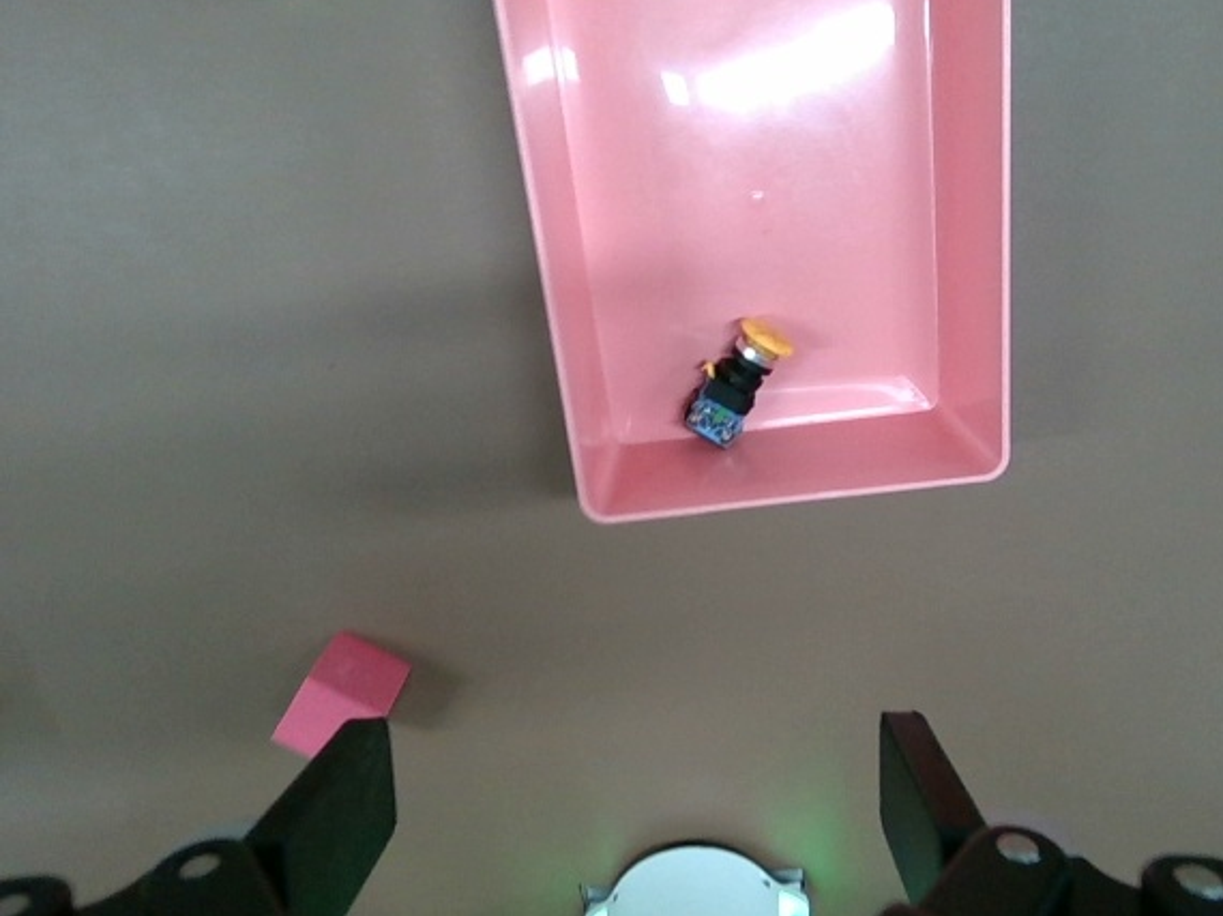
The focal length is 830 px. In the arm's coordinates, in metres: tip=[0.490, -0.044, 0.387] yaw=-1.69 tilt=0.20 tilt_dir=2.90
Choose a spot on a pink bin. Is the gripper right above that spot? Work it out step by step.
Pink bin: pixel (760, 95)
Where the gripper would land: (682, 329)
Offset right in the image ~ 0.049 m
Offset up in the image ~ 0.141 m
Image right, in the arm's axes = (cos(yaw), sin(yaw)) = (cos(-1.69), sin(-1.69)) = (-0.119, -0.993)
Image up, in the arm's axes = (-sin(yaw), cos(yaw)) = (0.993, -0.119)
Move = offset right * image right + offset up * image up = 0.049 * (-0.119, -0.993) + 0.141 * (0.993, -0.119) = (0.134, -0.065) m
New position = tip + move = (0.490, -0.044) + (0.134, -0.065) = (0.624, -0.109) m
Length of the move = sqrt(0.134**2 + (-0.065)**2) = 0.149 m
Lined up (within 0.02 m)? 0.149 >= 0.02, so no
